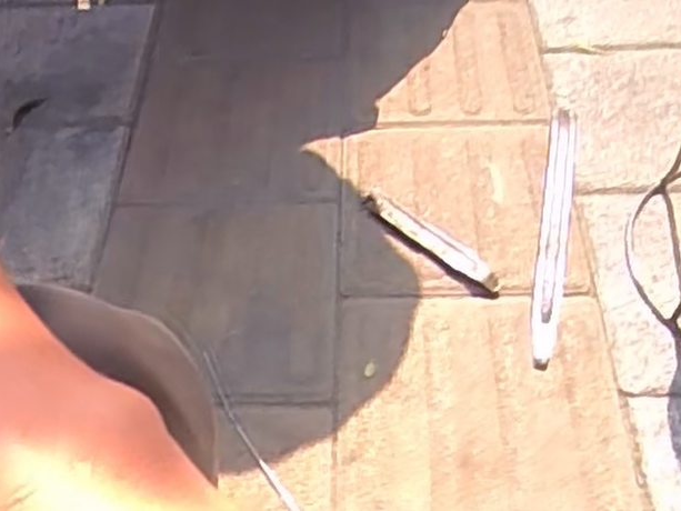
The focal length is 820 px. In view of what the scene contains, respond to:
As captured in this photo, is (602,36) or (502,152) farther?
(602,36)

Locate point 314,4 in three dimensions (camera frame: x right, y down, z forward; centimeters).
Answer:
(-3.4, -33.2, 108.7)

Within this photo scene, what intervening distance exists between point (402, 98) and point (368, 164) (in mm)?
120

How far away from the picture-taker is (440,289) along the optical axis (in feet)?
2.634

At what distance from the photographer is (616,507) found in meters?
0.653

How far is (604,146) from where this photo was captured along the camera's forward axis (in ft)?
2.988

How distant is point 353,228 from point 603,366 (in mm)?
282

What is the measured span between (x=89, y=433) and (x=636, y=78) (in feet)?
3.009

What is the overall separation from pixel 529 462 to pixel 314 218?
1.098ft

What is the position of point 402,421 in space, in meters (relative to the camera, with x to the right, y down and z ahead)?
(0.054, 0.144, 0.710)

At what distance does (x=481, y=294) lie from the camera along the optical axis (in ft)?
2.607

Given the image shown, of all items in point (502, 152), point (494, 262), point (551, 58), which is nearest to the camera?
point (494, 262)

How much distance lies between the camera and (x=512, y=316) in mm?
773

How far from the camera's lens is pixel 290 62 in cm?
104.3

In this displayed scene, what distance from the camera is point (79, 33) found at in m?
1.102

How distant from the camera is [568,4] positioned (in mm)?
1078

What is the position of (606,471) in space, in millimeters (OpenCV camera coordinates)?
(218, 177, 672)

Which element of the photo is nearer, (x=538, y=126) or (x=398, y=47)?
(x=538, y=126)

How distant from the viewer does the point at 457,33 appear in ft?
3.463

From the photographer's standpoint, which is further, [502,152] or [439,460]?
[502,152]

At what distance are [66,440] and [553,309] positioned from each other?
2.073 ft

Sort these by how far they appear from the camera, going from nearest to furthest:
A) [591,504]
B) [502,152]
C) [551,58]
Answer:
[591,504], [502,152], [551,58]

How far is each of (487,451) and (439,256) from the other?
0.211 m
